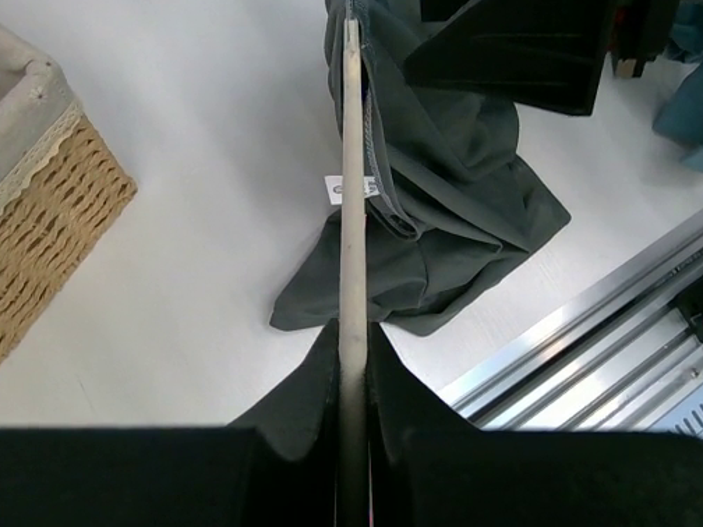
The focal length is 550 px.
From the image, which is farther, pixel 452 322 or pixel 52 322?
pixel 452 322

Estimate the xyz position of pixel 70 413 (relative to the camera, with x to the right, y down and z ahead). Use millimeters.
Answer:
(-213, 113, 412)

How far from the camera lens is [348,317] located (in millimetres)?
127

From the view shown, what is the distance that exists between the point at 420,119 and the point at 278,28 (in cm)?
18.1

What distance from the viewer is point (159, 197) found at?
45.9 cm

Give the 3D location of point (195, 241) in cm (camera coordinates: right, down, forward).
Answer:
(-13.0, -1.8, 45.6)

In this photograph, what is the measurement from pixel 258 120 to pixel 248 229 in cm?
10.2

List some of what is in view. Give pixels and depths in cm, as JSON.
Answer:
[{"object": "bar", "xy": [356, 179], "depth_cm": 16.1}]

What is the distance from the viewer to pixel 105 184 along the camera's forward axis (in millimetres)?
405

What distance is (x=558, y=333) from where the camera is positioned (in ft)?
1.611

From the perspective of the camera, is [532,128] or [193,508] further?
[532,128]

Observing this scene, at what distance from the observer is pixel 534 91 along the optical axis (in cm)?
22.2

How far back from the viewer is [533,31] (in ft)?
0.670

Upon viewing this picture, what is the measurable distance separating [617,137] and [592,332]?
0.205 m

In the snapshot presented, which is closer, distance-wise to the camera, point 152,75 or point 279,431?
point 279,431

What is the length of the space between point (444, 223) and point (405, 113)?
0.320 feet

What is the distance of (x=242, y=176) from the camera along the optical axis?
47.5 cm

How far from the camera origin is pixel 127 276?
441 mm
